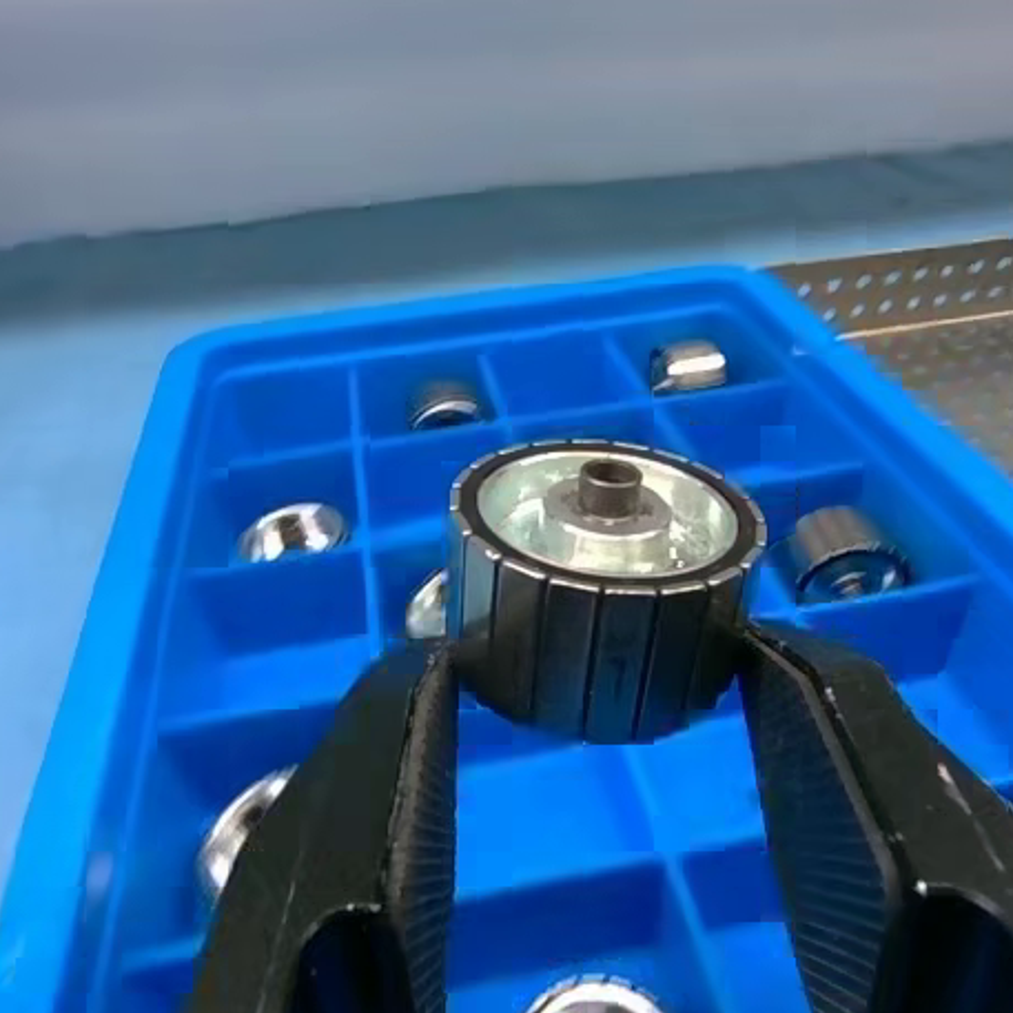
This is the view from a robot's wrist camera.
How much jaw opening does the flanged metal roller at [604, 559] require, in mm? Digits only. 31
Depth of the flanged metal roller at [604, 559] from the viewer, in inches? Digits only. 3.6
